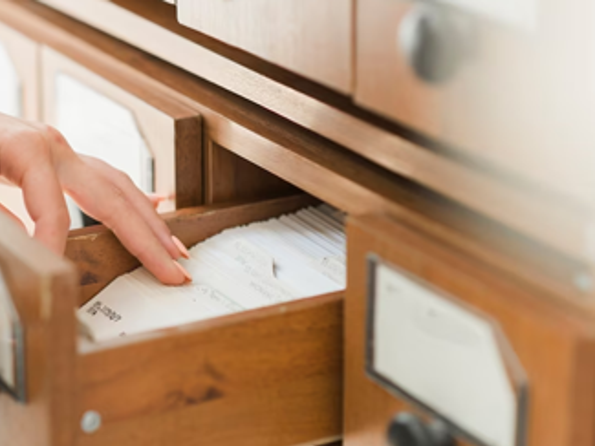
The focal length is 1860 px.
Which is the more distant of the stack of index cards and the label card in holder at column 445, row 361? The stack of index cards
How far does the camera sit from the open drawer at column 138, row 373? Around 780 mm
